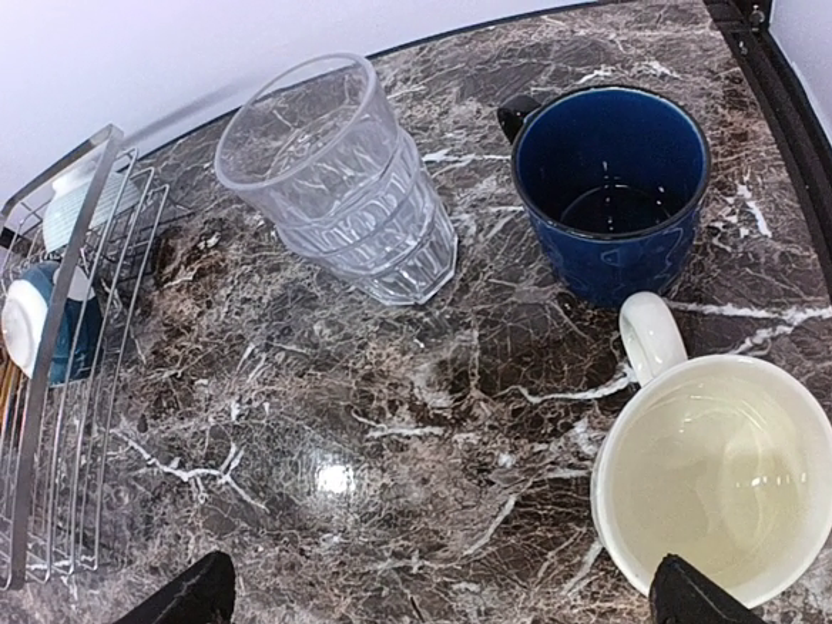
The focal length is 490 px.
Horizontally, the gripper falls on this side of the dark blue mug at (609, 160) in the photo: left
Looking at the image, the dark blue mug at (609, 160) is positioned relative to the cream mug at (717, 470) in this vertical direction: up.
Relative to the cream mug at (717, 470), the gripper is on the left.
